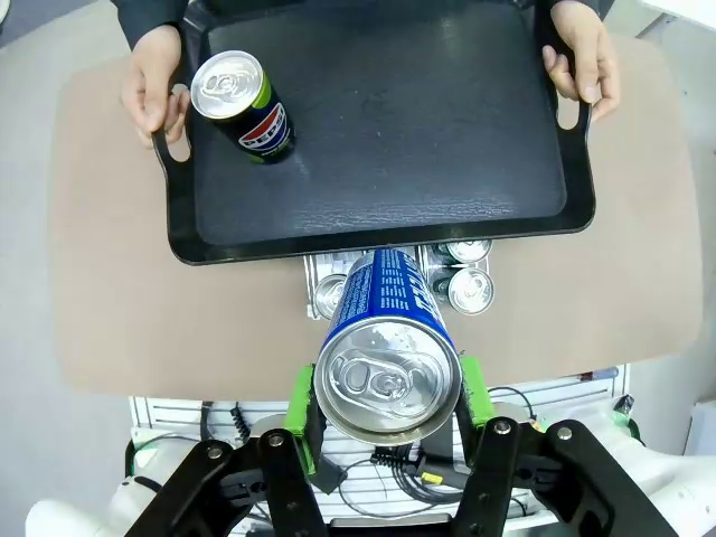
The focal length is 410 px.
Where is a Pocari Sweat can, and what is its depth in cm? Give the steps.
Pixel: (387, 359)
Opposite edges: (314, 381), (444, 325)
Span in pixels = sqrt((444 - 314)**2 + (381 - 325)**2) = 142 px
Physical span ~ 4.7 cm
Depth = focal length * physical span / span in pixels = 410 * 4.7 / 142 = 13.6 cm
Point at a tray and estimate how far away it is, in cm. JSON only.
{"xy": [403, 123], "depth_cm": 35.0}
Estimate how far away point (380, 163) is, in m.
0.351
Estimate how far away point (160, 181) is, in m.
0.570
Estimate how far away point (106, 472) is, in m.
1.487
